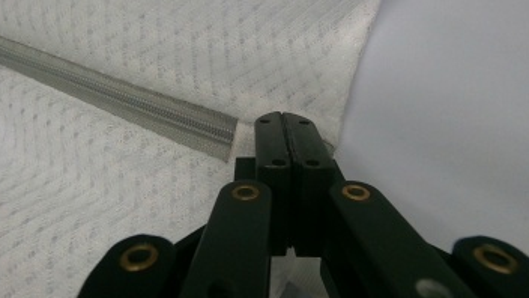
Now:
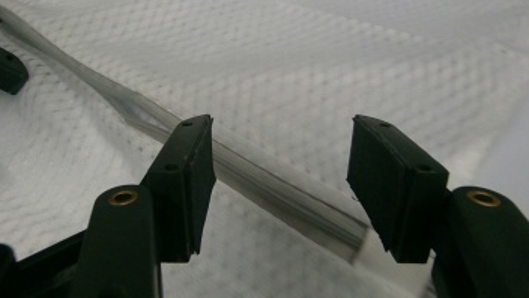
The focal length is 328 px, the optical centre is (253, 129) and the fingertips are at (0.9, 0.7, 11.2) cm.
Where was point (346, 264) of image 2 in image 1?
[219, 161]
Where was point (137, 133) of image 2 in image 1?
out of view
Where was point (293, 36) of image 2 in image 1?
out of view
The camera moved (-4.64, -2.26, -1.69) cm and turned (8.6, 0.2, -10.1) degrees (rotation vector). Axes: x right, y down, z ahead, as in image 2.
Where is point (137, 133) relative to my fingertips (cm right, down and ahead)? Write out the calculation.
Match in image 1: out of view, so can't triangulate
Depth ≈ 16.1 cm
Right of the camera = (x − centre x) × depth / focal length = (137 − 253) × 16.1 / 328 = -5.7 cm
Down from the camera = (y − centre y) × depth / focal length = (133 − 129) × 16.1 / 328 = 0.2 cm
From the fingertips = (right, down, depth) − fingertips = (-5.7, 0.2, 16.1) − (0.9, 0.7, 11.2) = (-6.6, -0.5, 4.9) cm
Is that point where the fingertips would close? no
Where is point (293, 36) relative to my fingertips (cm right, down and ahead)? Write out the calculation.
Match in image 1: out of view, so can't triangulate
Depth ≈ 19.9 cm
Right of the camera = (x − centre x) × depth / focal length = (293 − 253) × 19.9 / 328 = 2.4 cm
Down from the camera = (y − centre y) × depth / focal length = (36 − 129) × 19.9 / 328 = -5.6 cm
From the fingertips = (right, down, depth) − fingertips = (2.4, -5.6, 19.9) − (0.9, 0.7, 11.2) = (1.5, -6.3, 8.7) cm
Is that point where the fingertips would close? no
